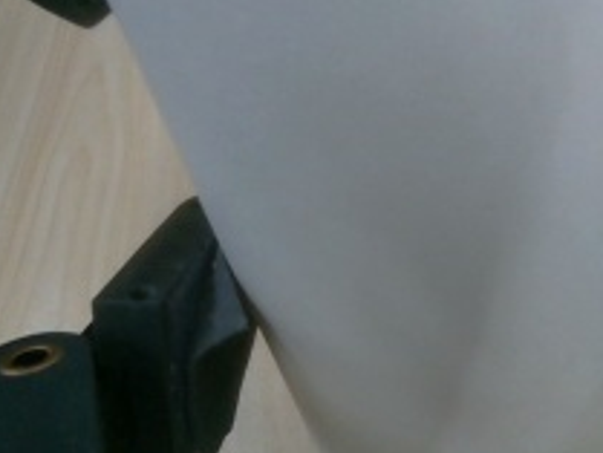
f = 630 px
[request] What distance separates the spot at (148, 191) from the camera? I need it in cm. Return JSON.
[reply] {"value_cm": 20.5}
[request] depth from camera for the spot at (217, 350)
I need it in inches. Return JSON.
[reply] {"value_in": 2.7}
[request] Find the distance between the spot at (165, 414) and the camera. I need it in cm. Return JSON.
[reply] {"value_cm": 6.3}
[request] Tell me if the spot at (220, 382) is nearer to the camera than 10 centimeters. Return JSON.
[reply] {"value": true}
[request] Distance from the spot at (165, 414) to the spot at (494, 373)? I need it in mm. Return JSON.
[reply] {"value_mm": 32}
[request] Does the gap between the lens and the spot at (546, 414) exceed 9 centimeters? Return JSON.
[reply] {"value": false}
